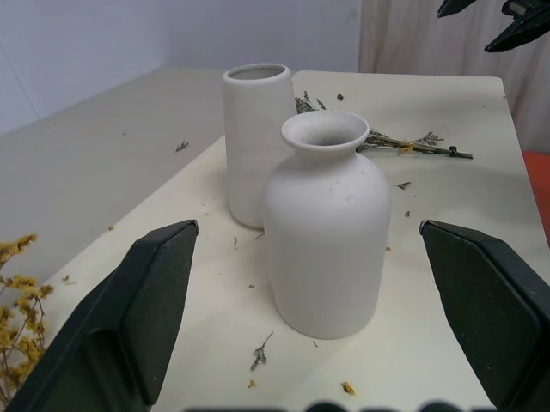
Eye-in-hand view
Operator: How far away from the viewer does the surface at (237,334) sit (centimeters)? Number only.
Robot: 23.7
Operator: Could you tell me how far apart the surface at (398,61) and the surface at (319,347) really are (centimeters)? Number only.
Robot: 98.1
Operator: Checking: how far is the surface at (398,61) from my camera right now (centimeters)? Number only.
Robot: 98.1
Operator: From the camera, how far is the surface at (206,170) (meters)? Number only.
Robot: 0.426
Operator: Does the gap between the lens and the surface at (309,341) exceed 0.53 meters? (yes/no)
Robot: no
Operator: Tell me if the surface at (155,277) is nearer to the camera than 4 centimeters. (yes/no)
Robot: no
